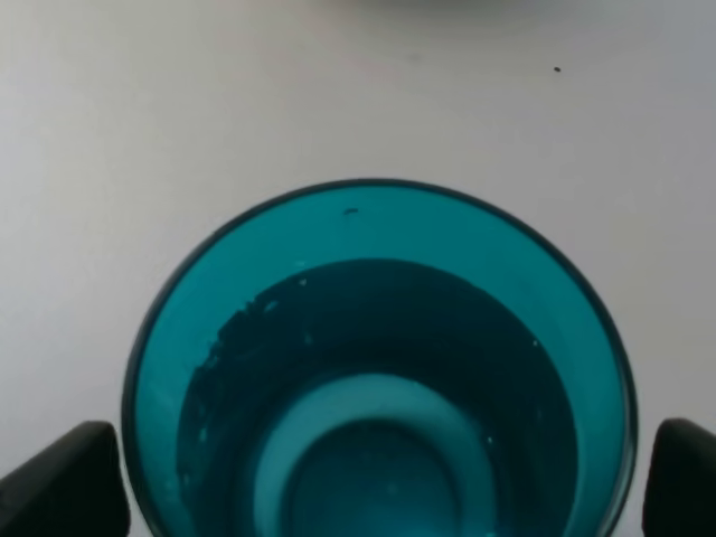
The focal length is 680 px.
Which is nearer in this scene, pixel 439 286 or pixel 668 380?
pixel 439 286

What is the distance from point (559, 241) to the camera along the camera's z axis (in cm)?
22.0

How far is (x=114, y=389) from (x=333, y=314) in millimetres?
91

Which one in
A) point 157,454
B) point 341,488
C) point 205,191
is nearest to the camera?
point 157,454

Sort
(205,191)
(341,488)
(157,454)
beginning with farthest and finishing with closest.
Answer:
(205,191), (341,488), (157,454)

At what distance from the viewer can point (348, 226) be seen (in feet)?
0.383

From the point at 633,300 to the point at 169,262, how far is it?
14.4cm

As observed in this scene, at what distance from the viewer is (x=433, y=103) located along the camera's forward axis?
249 millimetres

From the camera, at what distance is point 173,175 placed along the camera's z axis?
0.233m

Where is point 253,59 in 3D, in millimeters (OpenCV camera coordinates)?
(-41, -80, 260)

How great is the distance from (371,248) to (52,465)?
0.199ft

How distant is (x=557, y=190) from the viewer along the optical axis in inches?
9.06

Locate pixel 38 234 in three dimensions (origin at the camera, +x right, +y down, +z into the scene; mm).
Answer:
(-104, -12, 222)

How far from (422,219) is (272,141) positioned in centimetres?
13.8

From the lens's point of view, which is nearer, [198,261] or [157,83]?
[198,261]

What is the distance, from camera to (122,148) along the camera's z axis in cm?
23.9

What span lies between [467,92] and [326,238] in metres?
0.154

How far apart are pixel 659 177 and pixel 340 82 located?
11.7cm

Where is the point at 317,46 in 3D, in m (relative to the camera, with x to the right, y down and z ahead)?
(-0.017, -0.086, 0.264)

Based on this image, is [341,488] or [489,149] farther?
[489,149]

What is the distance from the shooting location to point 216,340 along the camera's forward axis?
117mm

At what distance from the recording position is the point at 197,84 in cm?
25.4

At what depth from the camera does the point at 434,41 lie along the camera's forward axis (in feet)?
0.869
